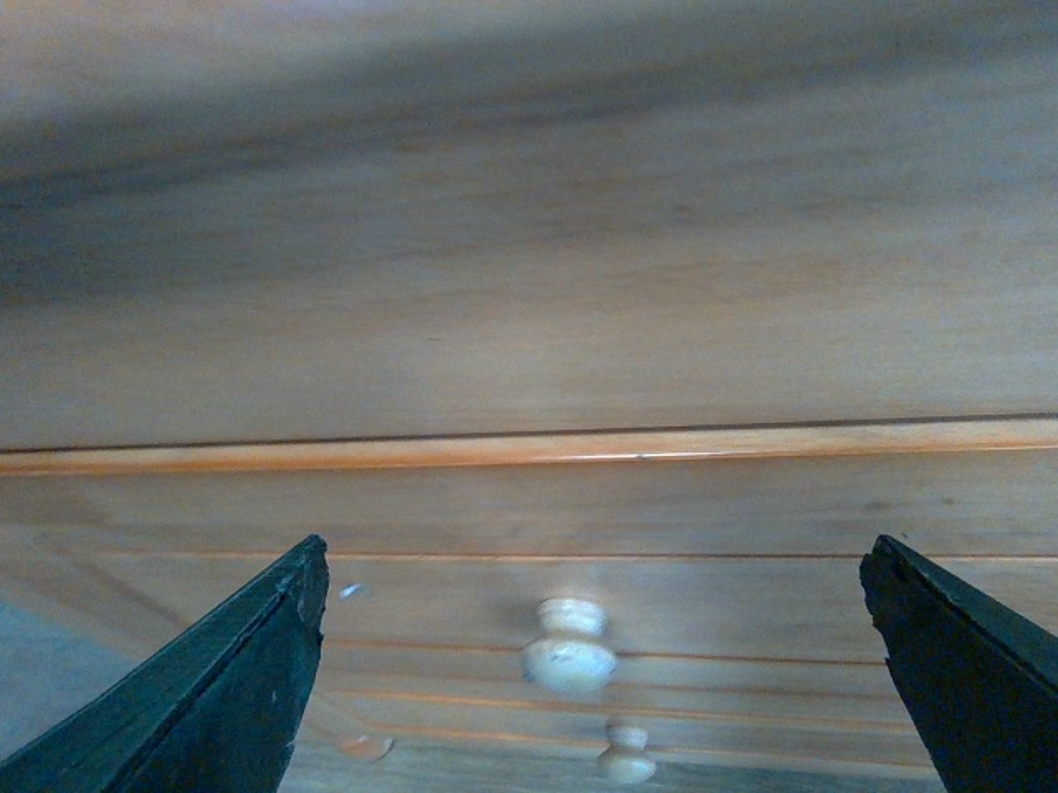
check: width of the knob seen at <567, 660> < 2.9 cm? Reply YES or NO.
YES.

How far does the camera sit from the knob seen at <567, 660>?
15.9 cm.

